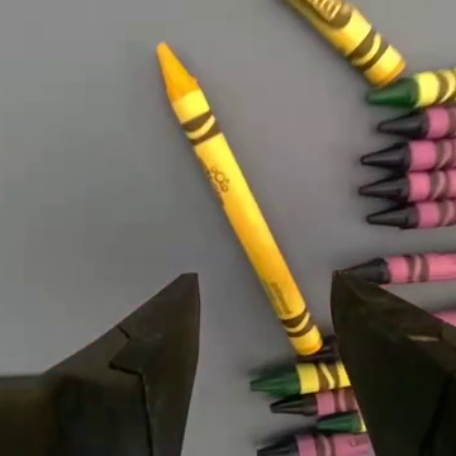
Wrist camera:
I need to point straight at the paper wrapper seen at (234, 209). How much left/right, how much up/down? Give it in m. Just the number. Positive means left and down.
[+0.008, -0.022]
